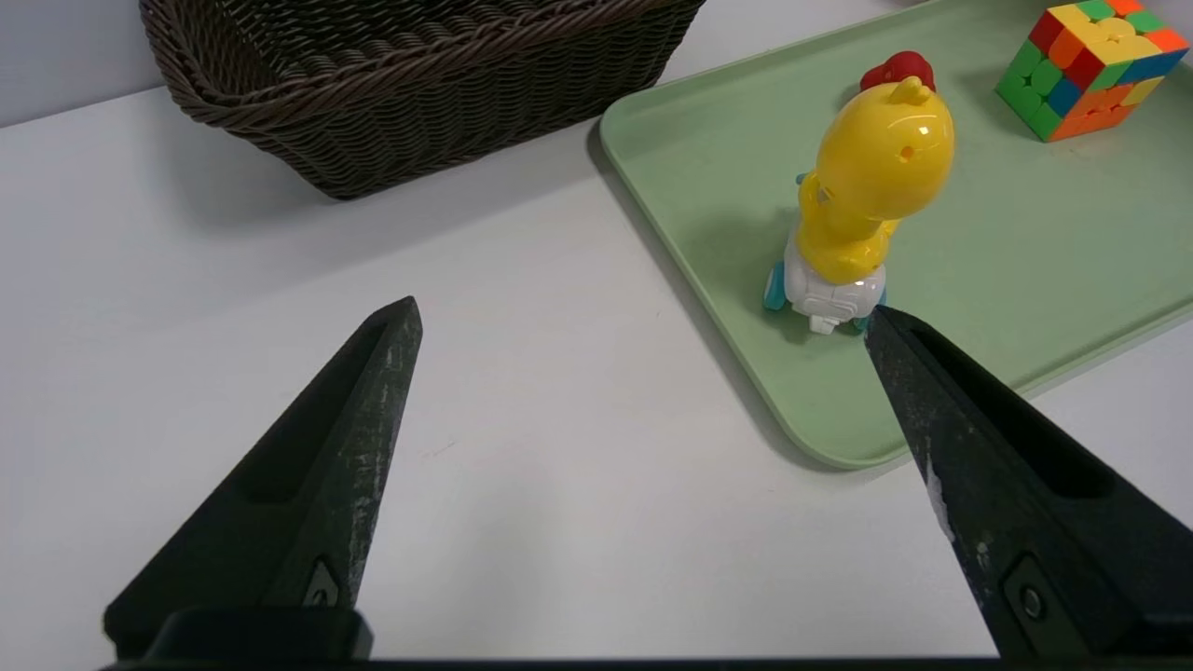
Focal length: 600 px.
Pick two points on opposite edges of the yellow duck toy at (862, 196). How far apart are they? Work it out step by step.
Physical size ~ 11.0 cm
Opposite edges: (803, 313), (922, 82)
Size in the image = sqrt((922 - 803)**2 + (313 - 82)**2) = 260 px
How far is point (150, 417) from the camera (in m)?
0.294
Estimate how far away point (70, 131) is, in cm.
39.6
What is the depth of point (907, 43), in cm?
42.4
